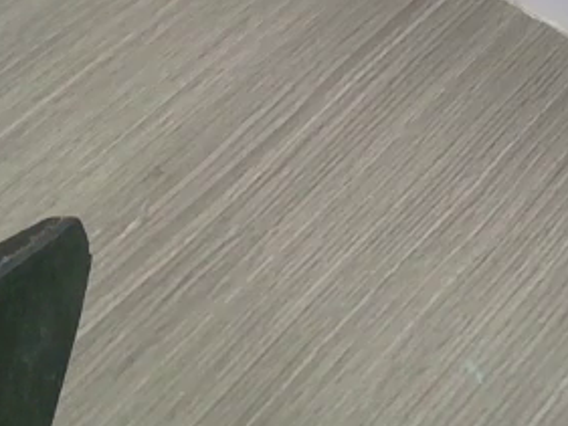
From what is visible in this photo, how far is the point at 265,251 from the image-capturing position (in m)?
0.320

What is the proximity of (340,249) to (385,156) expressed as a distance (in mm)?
44

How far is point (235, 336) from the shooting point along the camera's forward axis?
1.000 ft

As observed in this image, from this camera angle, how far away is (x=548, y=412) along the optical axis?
28.3 centimetres

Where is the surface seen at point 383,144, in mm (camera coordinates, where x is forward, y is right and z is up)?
(340, 39, 27)

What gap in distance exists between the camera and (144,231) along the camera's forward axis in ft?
1.076

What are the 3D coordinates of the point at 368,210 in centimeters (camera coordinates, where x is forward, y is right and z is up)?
(32.5, 3.2, 0.1)

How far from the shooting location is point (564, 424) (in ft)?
0.922

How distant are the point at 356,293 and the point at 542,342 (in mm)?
65

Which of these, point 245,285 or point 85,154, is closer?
point 245,285

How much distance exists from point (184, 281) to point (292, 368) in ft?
0.165

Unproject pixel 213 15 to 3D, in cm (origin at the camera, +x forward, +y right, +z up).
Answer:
(37.9, -3.0, 8.7)

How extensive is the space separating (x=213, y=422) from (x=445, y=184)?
0.120 m

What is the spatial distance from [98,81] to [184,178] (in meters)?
0.063

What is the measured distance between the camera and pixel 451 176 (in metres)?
0.330

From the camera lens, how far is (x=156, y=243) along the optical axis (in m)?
0.325

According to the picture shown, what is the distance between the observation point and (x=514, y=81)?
0.350 metres

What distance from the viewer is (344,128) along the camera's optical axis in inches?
13.56

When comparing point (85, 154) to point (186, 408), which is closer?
point (186, 408)

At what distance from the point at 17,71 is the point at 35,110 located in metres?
0.023
